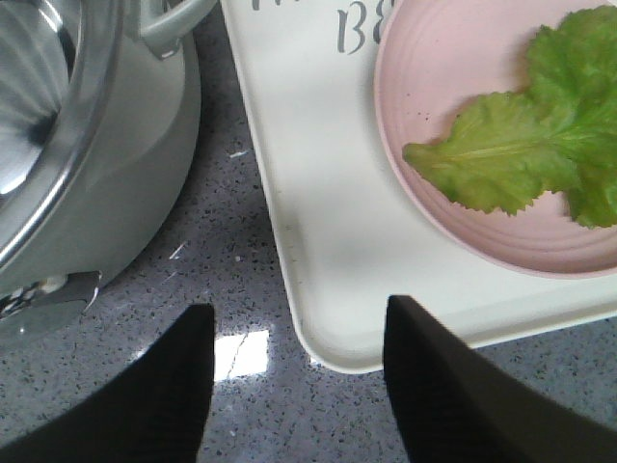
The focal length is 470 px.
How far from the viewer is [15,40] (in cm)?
25.3

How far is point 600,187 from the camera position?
24.4 centimetres

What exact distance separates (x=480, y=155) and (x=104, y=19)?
192mm

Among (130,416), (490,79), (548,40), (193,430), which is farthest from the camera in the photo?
(490,79)

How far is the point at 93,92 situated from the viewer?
0.482 ft

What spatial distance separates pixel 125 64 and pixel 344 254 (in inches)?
6.21

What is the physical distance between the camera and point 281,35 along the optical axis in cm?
27.7

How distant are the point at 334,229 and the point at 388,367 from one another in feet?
0.511

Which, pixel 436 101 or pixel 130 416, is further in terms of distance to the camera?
pixel 436 101

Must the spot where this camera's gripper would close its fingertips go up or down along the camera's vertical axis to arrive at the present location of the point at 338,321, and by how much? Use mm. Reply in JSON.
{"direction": "down", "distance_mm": 31}

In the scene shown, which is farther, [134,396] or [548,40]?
[548,40]

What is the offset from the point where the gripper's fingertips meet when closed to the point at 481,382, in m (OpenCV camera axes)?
(0.031, -0.002, -0.041)

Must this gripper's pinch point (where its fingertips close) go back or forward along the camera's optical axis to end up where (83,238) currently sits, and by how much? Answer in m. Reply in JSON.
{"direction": "forward", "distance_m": 0.051}

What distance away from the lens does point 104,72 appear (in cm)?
14.7

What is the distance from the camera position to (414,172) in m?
0.254

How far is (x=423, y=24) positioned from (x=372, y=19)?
0.097 ft

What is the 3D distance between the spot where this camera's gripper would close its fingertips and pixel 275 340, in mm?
153

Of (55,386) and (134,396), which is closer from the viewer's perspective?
(134,396)

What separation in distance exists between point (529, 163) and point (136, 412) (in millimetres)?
242

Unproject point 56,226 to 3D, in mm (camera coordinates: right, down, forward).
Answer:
(-74, 4, 149)

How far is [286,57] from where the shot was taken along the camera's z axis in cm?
27.6

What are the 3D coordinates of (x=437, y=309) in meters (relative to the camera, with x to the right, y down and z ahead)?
(0.079, 0.054, 0.267)

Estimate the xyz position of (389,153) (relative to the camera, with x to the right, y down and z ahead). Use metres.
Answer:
(0.050, -0.031, 0.248)

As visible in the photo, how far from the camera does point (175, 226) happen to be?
27.3cm

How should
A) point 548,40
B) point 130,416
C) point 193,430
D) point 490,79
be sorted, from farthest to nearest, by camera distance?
point 490,79, point 548,40, point 193,430, point 130,416

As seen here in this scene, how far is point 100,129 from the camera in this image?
0.486 ft
